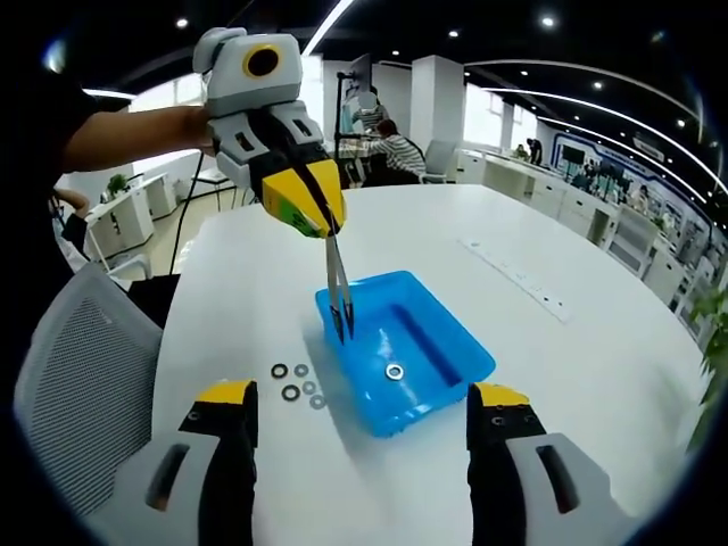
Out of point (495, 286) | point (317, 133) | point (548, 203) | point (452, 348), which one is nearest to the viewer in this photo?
point (317, 133)

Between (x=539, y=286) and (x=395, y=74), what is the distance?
4740 mm

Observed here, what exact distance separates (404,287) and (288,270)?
0.200m

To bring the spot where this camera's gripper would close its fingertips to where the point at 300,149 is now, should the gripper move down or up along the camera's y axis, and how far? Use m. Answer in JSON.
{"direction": "up", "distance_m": 0.148}

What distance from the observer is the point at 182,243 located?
2.047m

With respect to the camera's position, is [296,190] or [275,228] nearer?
[296,190]

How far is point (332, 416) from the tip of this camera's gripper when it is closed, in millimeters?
102

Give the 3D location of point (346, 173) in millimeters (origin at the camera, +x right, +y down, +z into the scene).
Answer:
(-191, -1048, 2249)

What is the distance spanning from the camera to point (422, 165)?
6.581 feet

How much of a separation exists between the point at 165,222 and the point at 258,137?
13.134 ft

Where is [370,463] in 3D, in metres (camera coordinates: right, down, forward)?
(0.004, 0.156, 0.158)

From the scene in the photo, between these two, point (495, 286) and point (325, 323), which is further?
point (495, 286)

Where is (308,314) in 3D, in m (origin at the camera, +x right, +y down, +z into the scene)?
(-0.074, 0.048, 0.307)

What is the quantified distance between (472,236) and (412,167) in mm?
1743

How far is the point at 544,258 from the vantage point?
454 mm

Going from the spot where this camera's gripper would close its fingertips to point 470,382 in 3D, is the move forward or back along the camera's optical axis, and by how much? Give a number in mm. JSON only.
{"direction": "forward", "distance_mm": 47}

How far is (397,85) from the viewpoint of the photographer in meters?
3.367

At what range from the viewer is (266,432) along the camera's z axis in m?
0.174

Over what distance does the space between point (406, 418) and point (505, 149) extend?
5.970m

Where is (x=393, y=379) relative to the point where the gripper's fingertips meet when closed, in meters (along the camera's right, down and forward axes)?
(0.024, 0.041, 0.102)

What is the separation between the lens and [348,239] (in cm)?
48.2

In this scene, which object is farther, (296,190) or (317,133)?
(317,133)

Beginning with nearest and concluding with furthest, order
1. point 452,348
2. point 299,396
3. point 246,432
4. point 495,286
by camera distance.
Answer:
point 246,432, point 299,396, point 452,348, point 495,286

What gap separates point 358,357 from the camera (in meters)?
0.251

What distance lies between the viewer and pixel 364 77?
131.7 cm

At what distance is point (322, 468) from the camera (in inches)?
5.99

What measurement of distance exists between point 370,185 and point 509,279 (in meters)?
2.049
